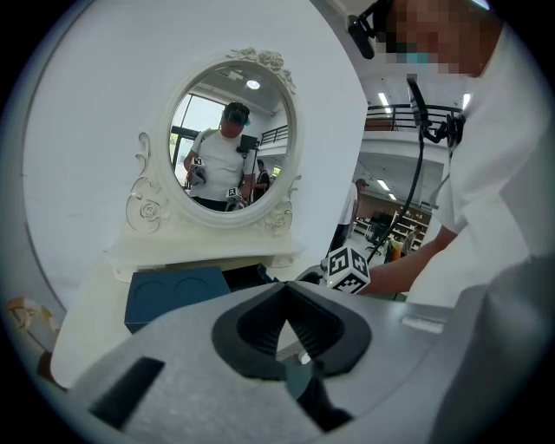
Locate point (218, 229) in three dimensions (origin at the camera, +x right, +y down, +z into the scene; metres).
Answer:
(-0.234, 0.029, 0.468)

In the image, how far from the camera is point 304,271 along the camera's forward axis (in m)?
0.352

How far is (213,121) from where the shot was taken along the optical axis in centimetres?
37.1

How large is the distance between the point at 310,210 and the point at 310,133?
41.5cm

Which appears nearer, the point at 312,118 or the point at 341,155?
the point at 312,118

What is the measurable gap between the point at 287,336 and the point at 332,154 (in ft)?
2.917

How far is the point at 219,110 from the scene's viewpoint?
1.188ft

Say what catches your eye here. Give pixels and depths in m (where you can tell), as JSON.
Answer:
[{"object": "ornate oval mirror", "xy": [230, 143]}, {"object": "box", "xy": [178, 296], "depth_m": 0.227}]

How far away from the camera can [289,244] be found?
638 millimetres

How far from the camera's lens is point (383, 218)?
177.30 inches

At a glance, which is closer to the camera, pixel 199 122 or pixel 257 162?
pixel 199 122

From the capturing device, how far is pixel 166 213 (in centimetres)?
34.6

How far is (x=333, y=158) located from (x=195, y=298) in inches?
36.04

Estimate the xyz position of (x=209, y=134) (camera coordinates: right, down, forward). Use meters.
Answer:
(-0.251, -0.311, 0.383)

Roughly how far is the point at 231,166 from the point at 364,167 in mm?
4598

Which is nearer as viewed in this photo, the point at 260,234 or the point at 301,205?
the point at 260,234

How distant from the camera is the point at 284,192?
58.2cm

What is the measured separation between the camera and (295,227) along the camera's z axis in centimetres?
72.3
